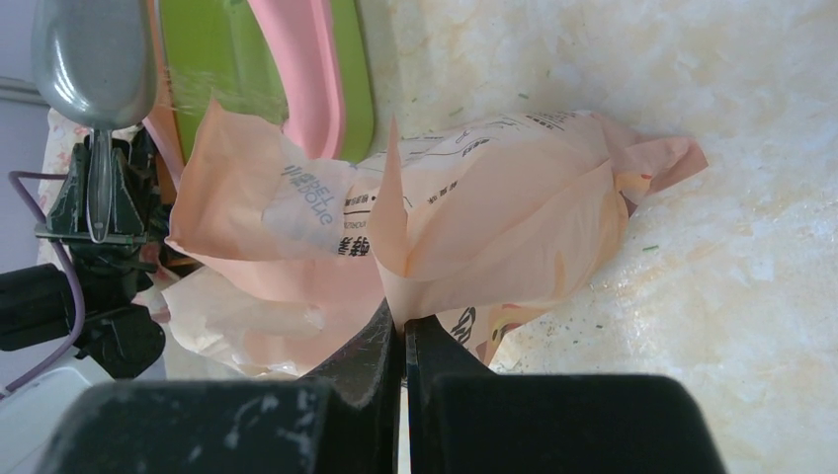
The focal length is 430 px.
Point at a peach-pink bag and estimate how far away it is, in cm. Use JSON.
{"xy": [466, 227], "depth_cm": 15.4}
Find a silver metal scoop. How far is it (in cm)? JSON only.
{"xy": [94, 69], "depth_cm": 31.2}
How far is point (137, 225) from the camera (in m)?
0.38
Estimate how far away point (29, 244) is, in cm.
71.7
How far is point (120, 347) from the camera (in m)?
0.43
